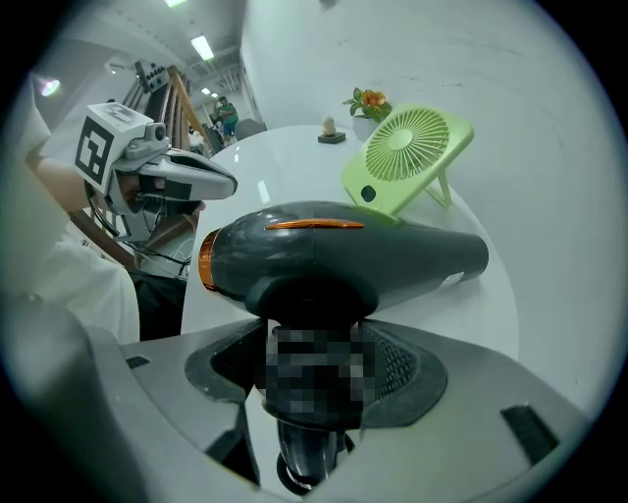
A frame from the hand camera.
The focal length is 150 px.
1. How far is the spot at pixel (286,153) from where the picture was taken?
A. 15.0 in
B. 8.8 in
A. 15.0 in
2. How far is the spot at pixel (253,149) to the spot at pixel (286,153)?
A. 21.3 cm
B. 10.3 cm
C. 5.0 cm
A. 21.3 cm
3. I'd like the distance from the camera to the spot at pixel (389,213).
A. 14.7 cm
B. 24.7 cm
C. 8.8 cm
A. 14.7 cm
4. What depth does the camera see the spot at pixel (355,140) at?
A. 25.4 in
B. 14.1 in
B. 14.1 in
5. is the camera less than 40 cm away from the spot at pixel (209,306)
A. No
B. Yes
B. Yes
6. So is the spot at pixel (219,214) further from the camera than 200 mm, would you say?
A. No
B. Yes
B. Yes
